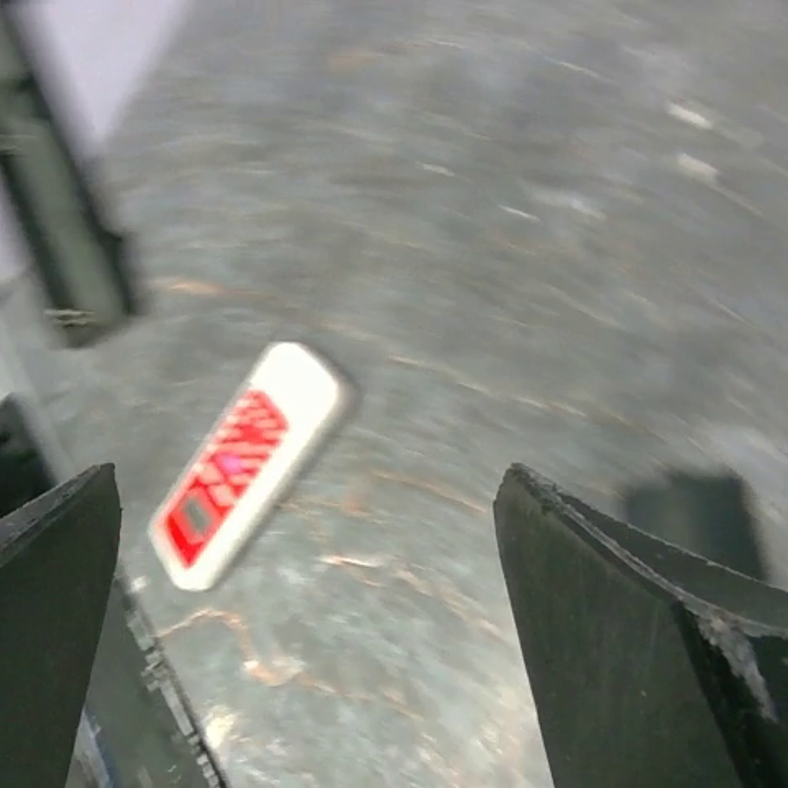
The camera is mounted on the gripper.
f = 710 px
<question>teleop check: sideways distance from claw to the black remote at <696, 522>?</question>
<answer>Right by 0.126 metres</answer>
